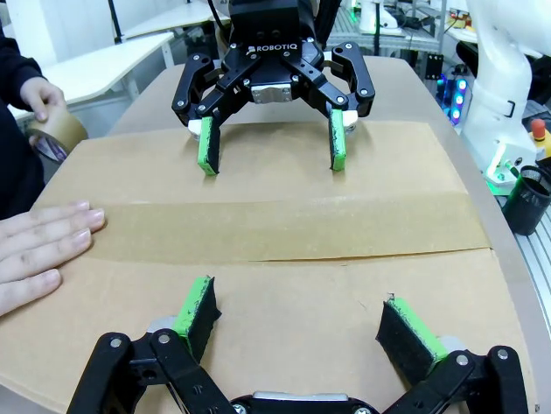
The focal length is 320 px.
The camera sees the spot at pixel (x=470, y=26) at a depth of 131 cm.
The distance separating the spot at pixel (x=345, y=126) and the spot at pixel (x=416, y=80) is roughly 49 cm.
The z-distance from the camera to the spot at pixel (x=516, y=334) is 12 cm.
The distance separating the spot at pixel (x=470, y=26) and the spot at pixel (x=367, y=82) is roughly 174 cm.
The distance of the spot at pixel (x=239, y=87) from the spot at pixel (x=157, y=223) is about 12 cm.
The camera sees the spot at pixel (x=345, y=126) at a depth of 21 cm.
